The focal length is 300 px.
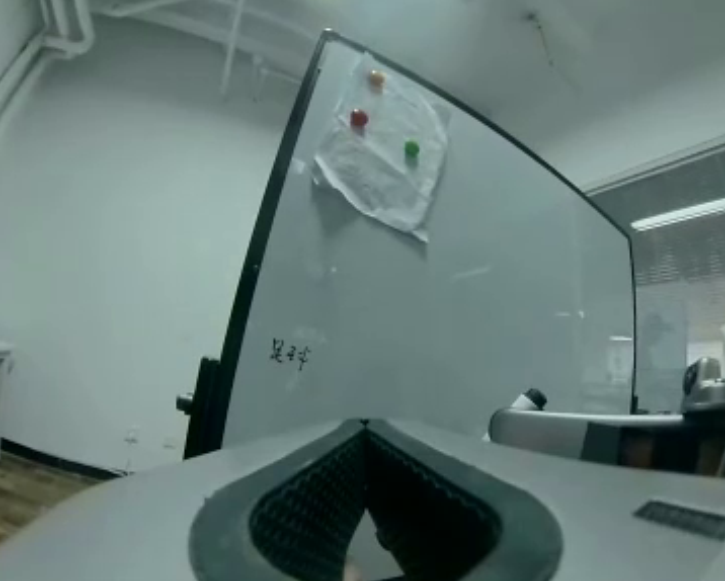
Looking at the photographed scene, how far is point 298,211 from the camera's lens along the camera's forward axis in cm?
38.7

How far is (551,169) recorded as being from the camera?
0.686 m

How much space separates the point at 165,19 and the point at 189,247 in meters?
1.990

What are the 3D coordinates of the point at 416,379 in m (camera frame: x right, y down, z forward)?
(0.078, 0.131, 0.434)

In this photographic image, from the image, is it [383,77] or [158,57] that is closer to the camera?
[383,77]

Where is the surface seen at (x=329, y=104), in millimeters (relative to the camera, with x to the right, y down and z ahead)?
(-53, -290, 423)

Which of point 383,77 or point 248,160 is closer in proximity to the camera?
point 383,77

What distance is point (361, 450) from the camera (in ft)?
0.330

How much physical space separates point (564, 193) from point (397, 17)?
2.178 metres

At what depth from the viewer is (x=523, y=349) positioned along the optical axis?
1.795 feet

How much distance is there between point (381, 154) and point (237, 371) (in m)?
0.374

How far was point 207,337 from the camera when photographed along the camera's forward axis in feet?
6.279

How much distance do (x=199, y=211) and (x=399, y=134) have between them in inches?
75.28

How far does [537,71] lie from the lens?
2044 mm

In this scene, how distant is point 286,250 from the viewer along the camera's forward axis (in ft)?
1.230

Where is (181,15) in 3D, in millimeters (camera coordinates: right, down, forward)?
(-1486, -2207, 1695)

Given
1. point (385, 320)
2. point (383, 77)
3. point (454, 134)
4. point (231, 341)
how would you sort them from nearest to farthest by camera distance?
point (231, 341) → point (385, 320) → point (383, 77) → point (454, 134)

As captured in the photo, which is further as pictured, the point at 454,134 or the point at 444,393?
the point at 454,134

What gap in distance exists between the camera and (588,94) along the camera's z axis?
5.593 ft

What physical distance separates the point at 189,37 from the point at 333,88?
274.8cm

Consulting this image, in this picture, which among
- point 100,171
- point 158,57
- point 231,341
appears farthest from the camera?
point 158,57

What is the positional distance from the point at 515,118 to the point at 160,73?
303.0 cm

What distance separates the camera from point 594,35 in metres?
1.531
